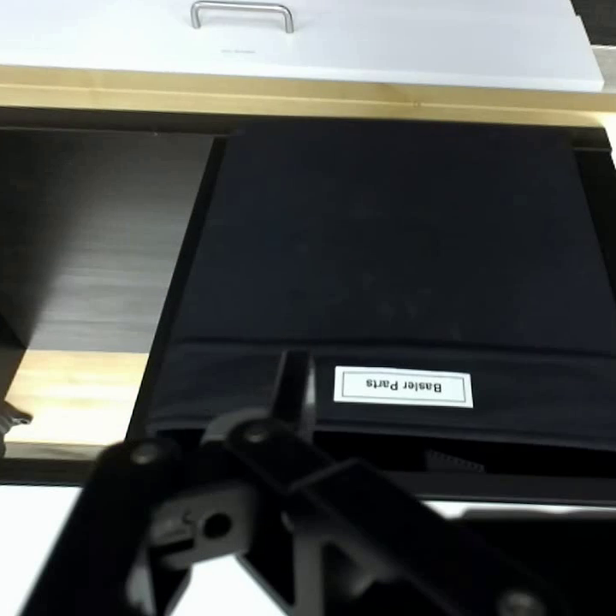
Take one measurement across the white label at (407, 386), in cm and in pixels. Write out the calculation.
Real size ≈ 8.9 cm
Opposite edges: (334, 383), (471, 390)
Size in the image = √((471 − 334)² + (390 − 383)²) = 137 px
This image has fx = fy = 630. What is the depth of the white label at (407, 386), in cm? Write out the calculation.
Depth = focal length × real size / size in the image = 630 × 8.9 / 137 = 40.9 cm
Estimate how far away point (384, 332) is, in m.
0.44
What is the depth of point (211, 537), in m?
0.12
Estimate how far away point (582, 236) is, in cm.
51.8
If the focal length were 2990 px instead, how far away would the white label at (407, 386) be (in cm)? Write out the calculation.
Depth = focal length × real size / size in the image = 2990 × 8.9 / 137 = 194.2 cm
